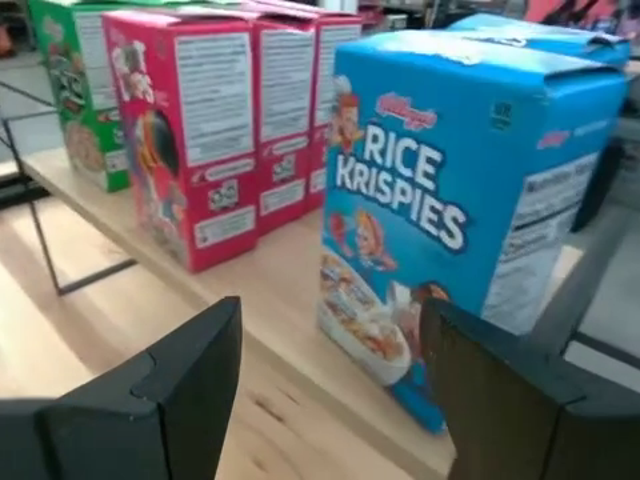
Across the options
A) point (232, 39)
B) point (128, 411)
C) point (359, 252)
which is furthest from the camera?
point (232, 39)

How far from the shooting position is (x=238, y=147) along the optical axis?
0.708 feet

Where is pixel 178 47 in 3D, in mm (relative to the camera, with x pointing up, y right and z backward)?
(80, -59, -175)

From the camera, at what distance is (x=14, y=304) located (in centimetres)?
41.1

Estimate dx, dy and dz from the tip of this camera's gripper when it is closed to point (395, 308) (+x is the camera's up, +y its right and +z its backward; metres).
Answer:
(-0.005, 0.022, -0.043)

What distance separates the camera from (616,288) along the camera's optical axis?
219.9 centimetres

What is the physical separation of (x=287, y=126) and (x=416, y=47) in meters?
0.131

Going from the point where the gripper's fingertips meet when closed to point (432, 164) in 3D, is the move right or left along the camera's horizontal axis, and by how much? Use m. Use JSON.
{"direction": "right", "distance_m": 0.027}

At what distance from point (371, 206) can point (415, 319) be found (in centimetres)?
4.1

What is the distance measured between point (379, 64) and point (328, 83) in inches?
5.69

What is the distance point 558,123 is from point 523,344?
0.054 metres

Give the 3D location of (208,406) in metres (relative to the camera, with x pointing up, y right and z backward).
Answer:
(-0.030, -0.020, -0.077)

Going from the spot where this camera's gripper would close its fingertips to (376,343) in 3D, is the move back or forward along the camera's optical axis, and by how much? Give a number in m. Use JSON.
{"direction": "forward", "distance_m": 0.057}

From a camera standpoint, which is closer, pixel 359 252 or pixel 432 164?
pixel 432 164

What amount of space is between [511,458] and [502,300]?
6.6 cm

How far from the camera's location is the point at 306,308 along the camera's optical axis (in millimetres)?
212

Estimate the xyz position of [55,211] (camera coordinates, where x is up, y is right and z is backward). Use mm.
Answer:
(40, -369, -576)

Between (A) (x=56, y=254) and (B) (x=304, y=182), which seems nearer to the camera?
(B) (x=304, y=182)

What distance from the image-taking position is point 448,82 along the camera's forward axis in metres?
0.109

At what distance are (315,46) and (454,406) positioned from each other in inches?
8.22

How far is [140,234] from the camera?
265 millimetres

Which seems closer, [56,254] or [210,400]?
[210,400]

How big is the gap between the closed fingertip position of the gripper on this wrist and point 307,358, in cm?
8.2

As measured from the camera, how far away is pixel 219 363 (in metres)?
0.082

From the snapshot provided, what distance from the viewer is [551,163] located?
10.9cm

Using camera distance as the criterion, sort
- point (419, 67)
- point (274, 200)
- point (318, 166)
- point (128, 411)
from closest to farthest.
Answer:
point (128, 411) < point (419, 67) < point (274, 200) < point (318, 166)

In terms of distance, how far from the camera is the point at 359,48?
128 millimetres
